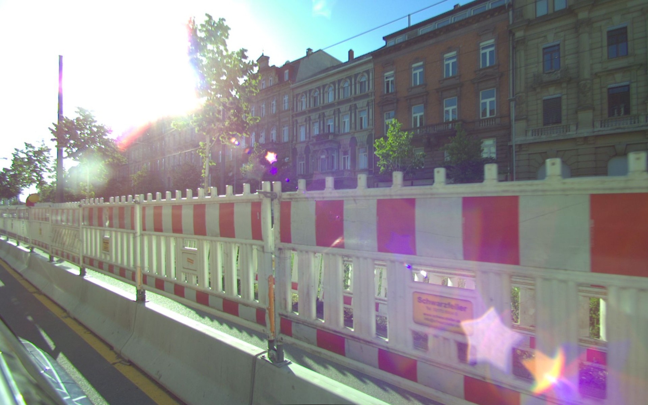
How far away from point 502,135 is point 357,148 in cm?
1345

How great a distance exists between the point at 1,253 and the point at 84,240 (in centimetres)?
892

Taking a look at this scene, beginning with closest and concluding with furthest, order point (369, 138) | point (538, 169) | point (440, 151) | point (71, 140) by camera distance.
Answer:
1. point (71, 140)
2. point (538, 169)
3. point (440, 151)
4. point (369, 138)

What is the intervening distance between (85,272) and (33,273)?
135 cm

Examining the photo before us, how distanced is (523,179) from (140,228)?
2688 cm

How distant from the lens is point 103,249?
1050cm

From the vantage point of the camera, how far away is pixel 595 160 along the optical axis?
21818 millimetres

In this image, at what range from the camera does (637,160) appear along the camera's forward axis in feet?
67.8

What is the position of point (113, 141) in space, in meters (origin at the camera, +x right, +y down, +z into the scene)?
(-9.43, -2.66, 15.42)

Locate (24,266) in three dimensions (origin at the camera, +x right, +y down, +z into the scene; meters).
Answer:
(-6.73, 1.44, 7.70)

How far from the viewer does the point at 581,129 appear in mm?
21995

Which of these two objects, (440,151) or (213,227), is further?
(440,151)

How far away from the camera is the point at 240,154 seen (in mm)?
46792

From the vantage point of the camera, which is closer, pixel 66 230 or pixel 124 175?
pixel 66 230

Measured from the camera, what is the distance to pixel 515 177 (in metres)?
21.6

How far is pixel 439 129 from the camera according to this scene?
27932mm

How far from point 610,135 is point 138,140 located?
8030cm

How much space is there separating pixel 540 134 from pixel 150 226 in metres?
27.0

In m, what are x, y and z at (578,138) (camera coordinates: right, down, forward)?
(17.08, -4.00, 22.14)

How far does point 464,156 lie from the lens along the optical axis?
22.1 m

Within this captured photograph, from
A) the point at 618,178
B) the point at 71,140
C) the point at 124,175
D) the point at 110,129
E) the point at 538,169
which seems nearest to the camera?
the point at 71,140

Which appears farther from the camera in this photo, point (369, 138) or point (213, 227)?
point (369, 138)

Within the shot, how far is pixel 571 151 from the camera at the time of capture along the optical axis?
74.4ft
